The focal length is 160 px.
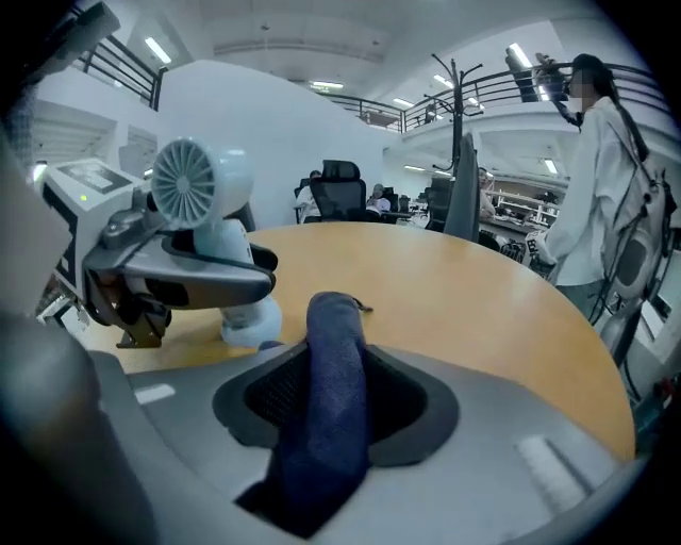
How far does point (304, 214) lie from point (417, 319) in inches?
80.38

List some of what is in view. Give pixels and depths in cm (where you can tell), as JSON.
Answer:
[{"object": "coat stand", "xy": [458, 115]}, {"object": "cloth", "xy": [335, 395]}, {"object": "person", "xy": [596, 193]}, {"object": "fan", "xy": [203, 186], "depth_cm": 7.5}]

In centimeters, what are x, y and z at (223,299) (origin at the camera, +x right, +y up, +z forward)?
(-7.4, -2.0, 8.8)

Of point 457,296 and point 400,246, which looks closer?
point 457,296

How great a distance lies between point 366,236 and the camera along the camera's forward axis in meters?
0.479

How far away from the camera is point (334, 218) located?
116.6 centimetres

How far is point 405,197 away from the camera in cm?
504.4

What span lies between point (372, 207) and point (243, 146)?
81.89 inches

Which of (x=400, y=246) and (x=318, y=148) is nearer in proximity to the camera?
(x=400, y=246)

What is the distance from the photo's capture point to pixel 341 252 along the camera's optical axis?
357 mm

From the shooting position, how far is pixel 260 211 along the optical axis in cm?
218.0

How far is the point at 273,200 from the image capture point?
2.207 m

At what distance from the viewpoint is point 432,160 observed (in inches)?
163.90

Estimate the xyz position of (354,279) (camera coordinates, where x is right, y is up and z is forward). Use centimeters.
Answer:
(2.2, -1.7, 24.7)

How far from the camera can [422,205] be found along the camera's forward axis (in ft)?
18.424

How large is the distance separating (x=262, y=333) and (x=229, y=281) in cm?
7.2

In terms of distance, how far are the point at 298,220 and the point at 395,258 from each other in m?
1.970

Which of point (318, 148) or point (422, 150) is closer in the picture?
point (318, 148)
